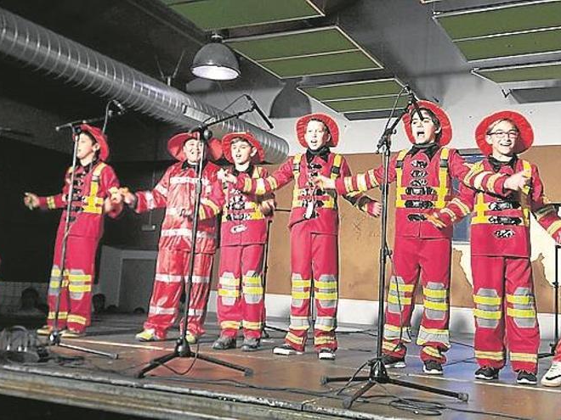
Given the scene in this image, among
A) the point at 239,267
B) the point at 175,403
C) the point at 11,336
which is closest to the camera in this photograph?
the point at 175,403

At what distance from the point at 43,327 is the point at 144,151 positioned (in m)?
5.06

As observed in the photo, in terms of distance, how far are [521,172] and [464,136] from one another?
491cm

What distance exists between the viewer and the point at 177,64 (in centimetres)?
945

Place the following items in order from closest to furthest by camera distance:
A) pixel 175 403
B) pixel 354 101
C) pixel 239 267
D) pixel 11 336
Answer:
pixel 175 403 < pixel 11 336 < pixel 239 267 < pixel 354 101

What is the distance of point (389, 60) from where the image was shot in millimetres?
8978

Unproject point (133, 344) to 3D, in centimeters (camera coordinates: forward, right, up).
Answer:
(501, -113, -104)

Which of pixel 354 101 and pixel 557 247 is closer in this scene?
pixel 557 247

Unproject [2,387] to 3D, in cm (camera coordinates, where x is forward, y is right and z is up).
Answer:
(350, -150, -96)

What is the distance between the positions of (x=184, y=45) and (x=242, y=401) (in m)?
6.85

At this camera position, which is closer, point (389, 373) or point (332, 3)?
point (389, 373)

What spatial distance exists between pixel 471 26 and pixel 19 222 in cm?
648

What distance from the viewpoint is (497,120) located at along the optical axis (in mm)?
4081

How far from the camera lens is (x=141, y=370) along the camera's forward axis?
3409mm

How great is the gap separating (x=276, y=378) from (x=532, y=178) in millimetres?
1943

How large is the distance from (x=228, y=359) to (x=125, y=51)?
18.8ft

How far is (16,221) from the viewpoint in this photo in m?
9.02

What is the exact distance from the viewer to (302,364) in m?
4.22

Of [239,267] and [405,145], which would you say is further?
[405,145]

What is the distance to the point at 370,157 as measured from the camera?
9190 millimetres

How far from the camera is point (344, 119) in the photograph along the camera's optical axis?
9.43 meters

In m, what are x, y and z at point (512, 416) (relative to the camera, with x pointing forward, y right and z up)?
(2.76, 0.99, -0.88)

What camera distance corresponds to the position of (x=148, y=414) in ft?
10.1
